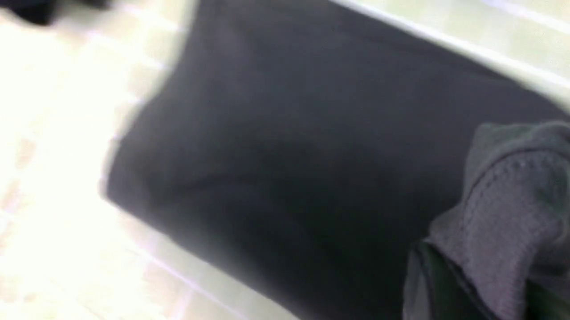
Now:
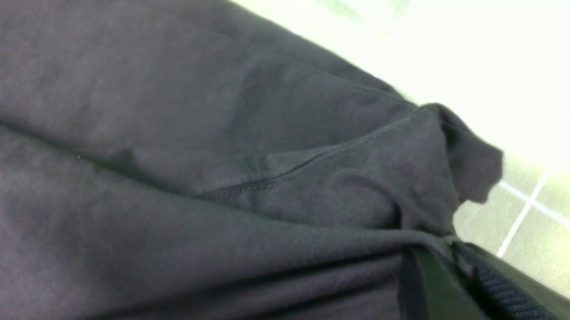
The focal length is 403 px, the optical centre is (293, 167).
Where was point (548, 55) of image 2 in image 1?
out of view
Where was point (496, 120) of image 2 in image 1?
out of view
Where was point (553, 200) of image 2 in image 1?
out of view
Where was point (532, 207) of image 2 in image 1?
out of view
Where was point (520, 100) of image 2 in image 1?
out of view
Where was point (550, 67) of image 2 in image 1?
out of view
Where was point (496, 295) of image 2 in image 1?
on the gripper
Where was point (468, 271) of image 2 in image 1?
on the gripper
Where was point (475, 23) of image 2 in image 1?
out of view
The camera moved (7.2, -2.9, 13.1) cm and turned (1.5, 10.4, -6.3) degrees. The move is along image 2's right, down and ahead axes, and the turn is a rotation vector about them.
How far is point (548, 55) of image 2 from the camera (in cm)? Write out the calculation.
Match in image 1: out of view, so can't triangulate
Depth by eye ≈ 20.1 cm
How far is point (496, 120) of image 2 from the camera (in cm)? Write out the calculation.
Match in image 1: out of view, so can't triangulate
Depth by eye ≈ 19.9 cm
